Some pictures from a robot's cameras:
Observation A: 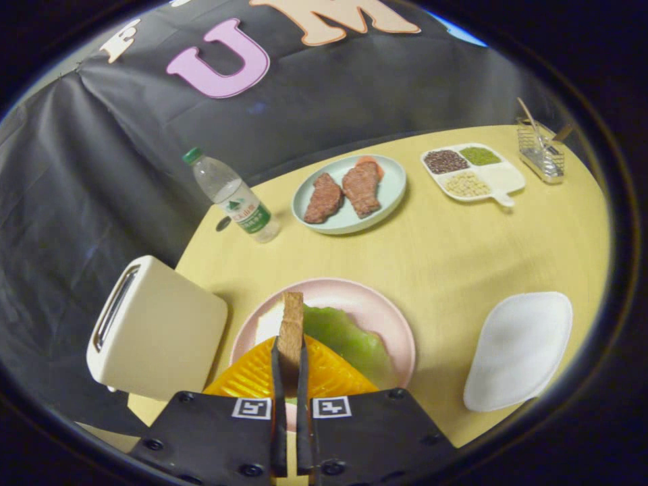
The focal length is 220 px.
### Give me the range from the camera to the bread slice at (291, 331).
125mm

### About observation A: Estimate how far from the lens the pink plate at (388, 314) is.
203mm

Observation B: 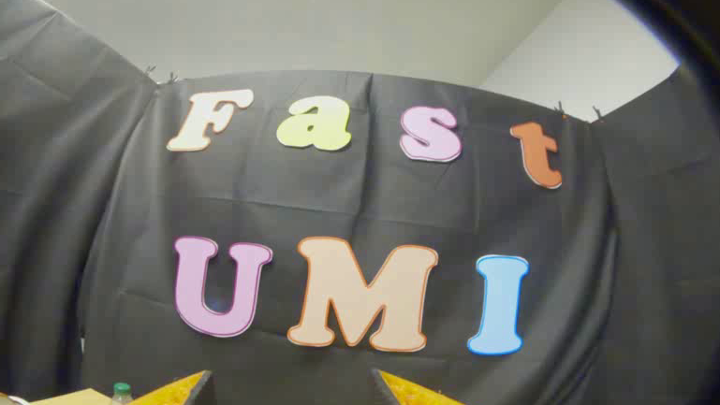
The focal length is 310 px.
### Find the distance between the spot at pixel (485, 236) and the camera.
807mm

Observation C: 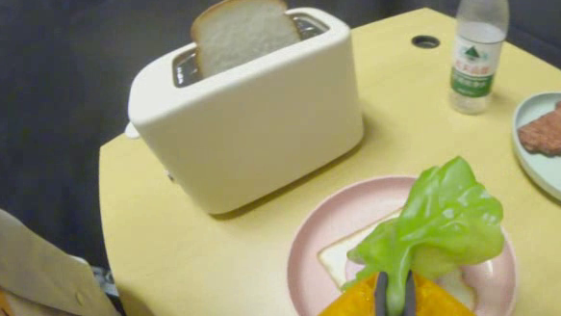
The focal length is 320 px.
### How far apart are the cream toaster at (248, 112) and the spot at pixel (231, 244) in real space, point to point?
174mm

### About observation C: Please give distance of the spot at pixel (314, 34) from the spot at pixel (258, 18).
58mm

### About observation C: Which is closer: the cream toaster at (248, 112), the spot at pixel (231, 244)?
the cream toaster at (248, 112)

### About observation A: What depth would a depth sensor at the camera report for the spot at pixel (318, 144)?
591mm

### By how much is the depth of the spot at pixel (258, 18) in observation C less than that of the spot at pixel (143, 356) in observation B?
365mm

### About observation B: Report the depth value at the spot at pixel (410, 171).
890mm

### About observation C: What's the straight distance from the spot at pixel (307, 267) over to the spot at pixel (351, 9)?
734mm

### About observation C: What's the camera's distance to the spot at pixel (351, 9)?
731mm

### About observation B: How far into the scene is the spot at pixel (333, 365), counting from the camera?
668mm

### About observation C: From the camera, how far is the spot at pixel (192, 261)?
347mm

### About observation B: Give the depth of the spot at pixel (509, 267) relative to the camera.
756mm

